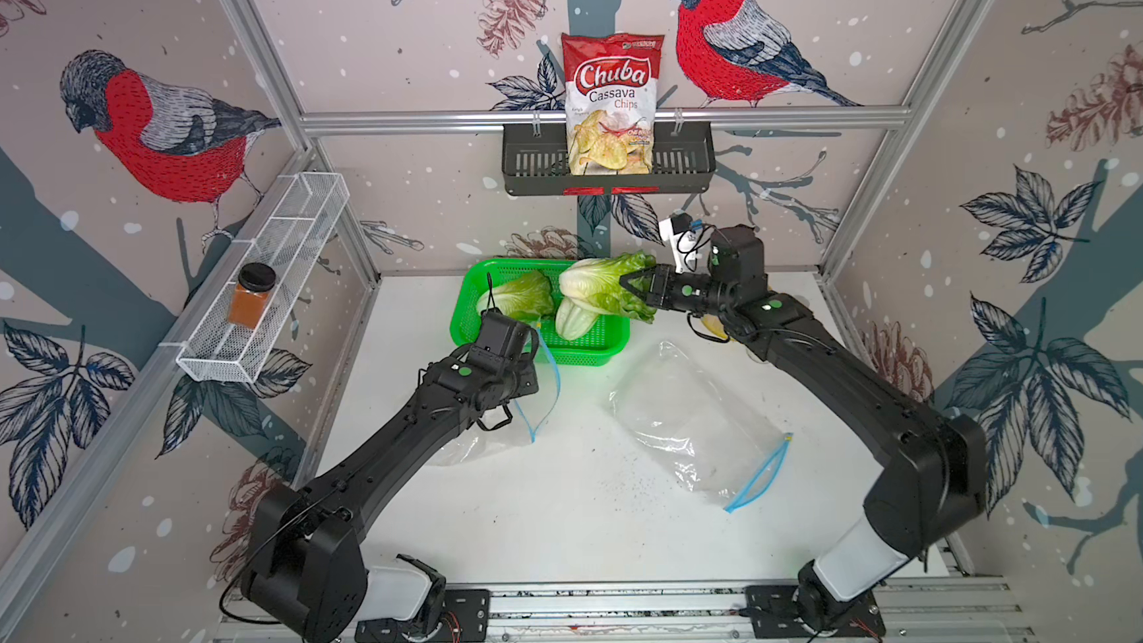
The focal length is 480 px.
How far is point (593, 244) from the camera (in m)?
1.232
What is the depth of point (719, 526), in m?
0.835
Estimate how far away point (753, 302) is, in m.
0.626
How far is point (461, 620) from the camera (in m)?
0.737
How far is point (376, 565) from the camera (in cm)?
55.2
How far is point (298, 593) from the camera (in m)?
0.412
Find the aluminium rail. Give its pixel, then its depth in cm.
(518, 616), 76.1 cm
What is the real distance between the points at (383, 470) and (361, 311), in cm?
85.4
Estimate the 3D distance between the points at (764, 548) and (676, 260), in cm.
52.5
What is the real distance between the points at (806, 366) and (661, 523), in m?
0.441
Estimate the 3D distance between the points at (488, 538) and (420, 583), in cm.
21.4
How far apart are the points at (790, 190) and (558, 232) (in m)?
0.563
